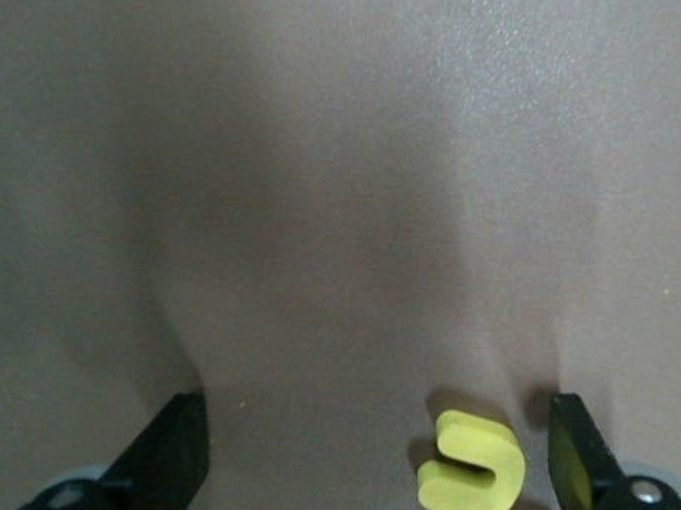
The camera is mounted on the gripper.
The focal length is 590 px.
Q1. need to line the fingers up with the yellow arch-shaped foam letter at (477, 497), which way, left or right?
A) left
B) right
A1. B)

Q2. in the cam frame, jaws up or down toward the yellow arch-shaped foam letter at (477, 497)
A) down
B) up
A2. A)

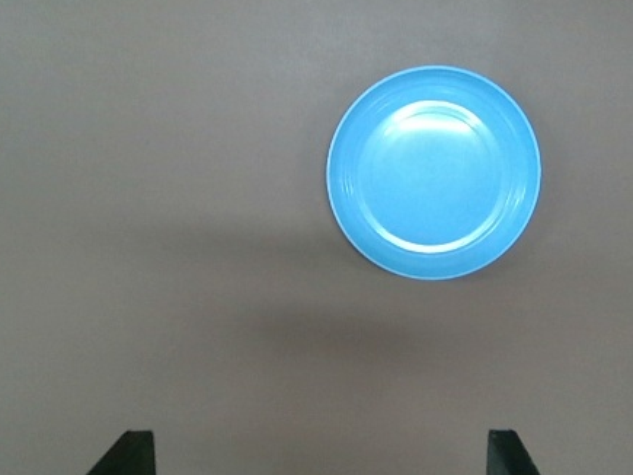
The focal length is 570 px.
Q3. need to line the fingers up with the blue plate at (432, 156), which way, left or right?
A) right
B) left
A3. A)

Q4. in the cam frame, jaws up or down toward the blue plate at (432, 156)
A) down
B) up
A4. B)

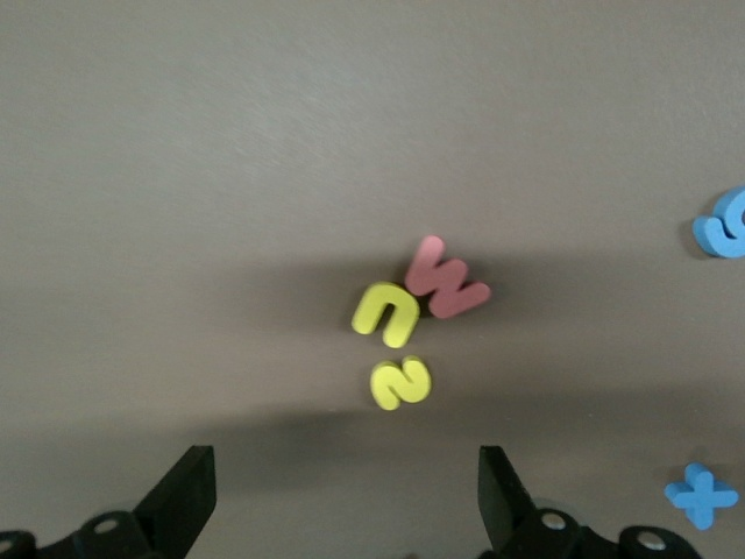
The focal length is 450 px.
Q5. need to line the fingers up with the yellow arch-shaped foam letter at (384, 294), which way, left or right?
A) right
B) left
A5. A)

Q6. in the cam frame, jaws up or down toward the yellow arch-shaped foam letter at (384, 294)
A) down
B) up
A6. B)

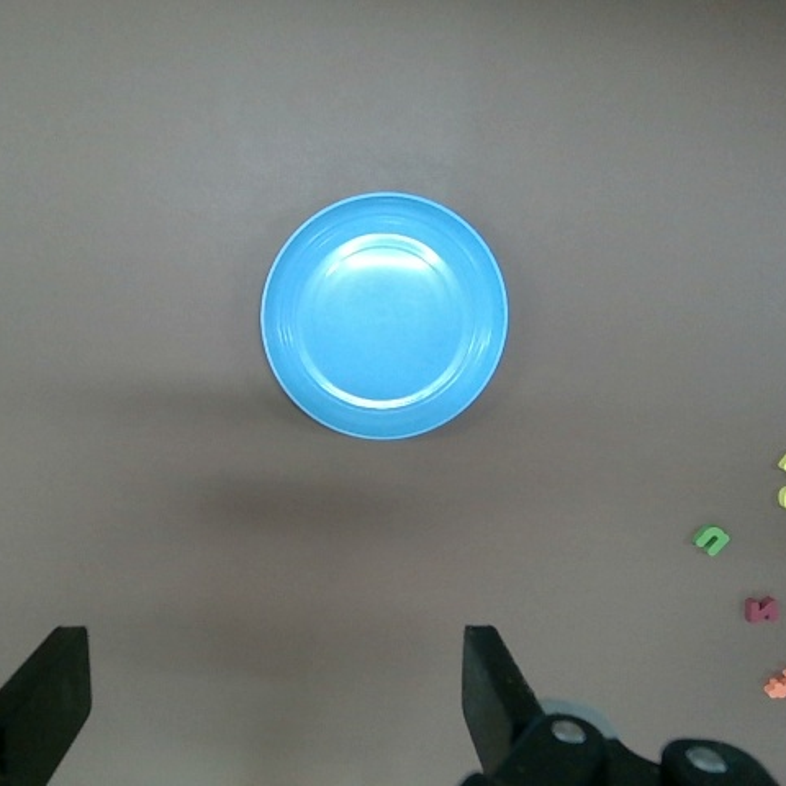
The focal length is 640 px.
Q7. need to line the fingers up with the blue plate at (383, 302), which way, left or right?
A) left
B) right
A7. B)

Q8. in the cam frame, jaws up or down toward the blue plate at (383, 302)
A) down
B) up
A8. B)

